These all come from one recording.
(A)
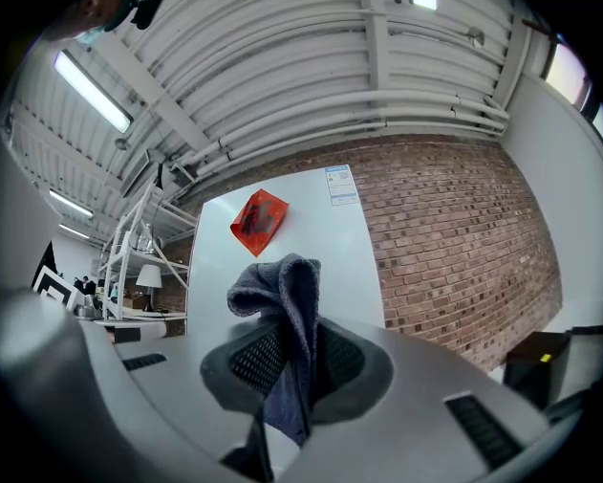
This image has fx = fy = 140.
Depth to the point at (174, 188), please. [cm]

152.4 cm

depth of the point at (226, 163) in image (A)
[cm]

130.6 cm

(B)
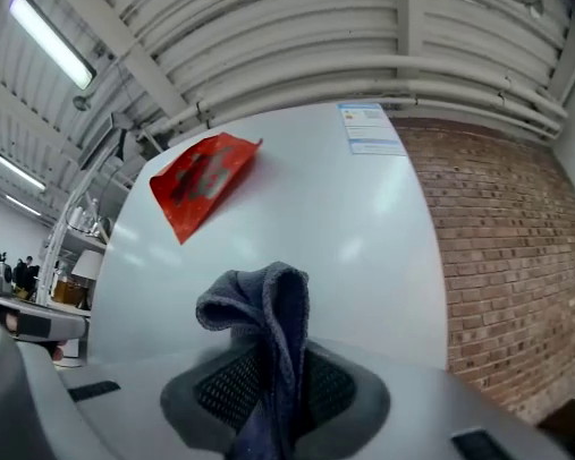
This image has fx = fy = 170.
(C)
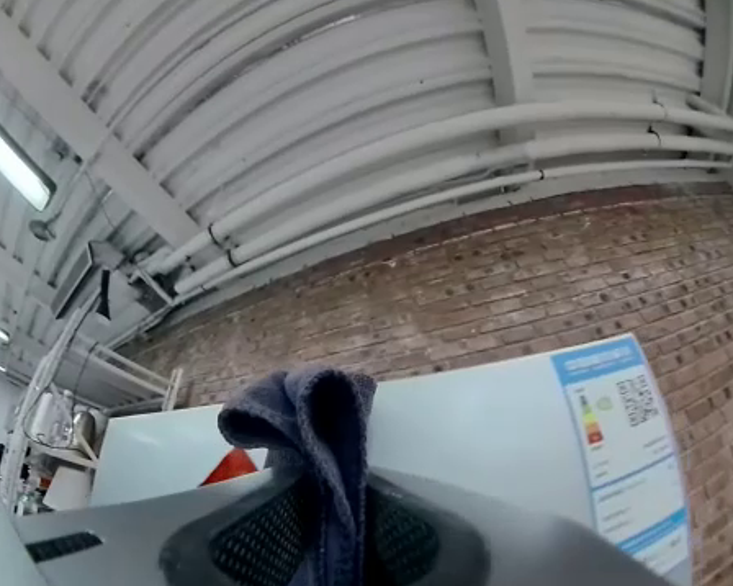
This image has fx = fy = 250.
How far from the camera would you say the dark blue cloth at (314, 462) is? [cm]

6.7 cm

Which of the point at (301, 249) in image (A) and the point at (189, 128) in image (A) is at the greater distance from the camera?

the point at (189, 128) in image (A)

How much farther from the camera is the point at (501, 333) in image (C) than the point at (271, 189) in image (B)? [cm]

58.4 cm

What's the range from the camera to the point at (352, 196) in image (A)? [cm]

33.8 cm

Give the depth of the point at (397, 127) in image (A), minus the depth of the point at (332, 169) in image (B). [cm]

89.0 cm

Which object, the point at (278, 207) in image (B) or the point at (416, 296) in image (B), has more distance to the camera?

the point at (278, 207) in image (B)

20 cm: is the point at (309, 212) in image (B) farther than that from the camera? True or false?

false

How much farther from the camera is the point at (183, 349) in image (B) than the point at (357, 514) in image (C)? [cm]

6.2 cm

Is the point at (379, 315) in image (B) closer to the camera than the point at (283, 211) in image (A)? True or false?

true

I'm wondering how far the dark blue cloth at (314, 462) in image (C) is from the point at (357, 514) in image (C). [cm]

2.6 cm

